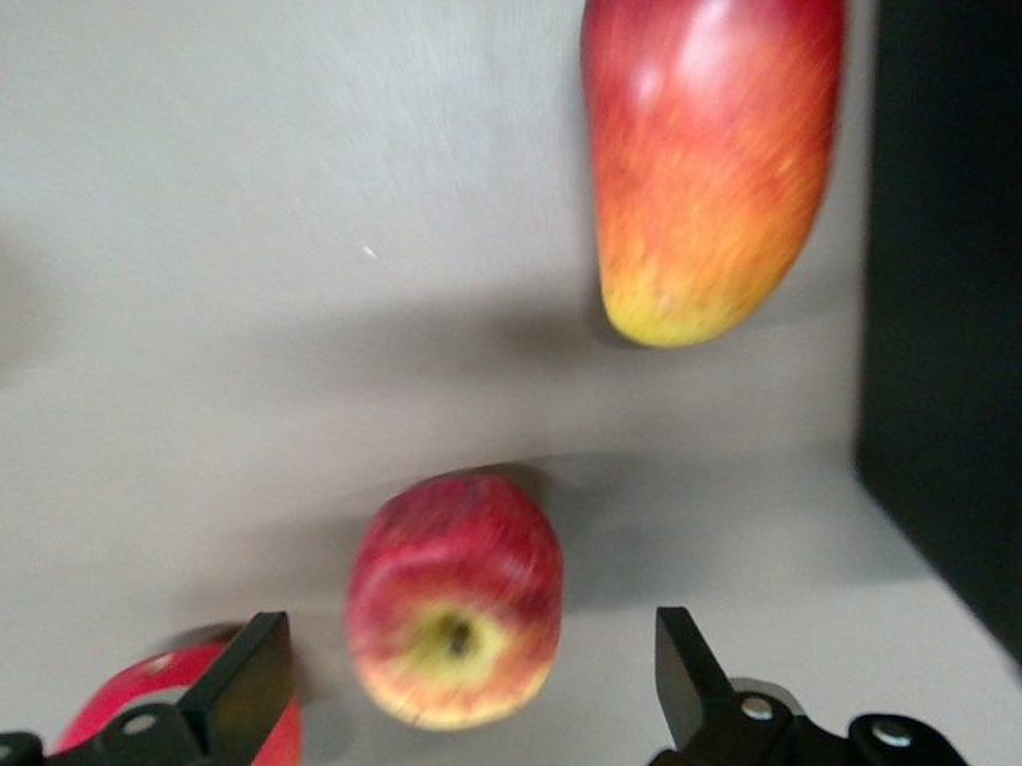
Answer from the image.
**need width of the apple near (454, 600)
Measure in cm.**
6.3 centimetres.

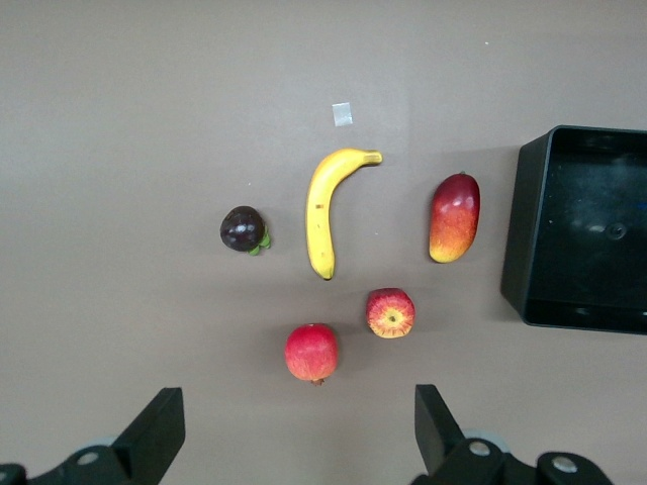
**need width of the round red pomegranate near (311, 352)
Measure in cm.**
7.5 centimetres.

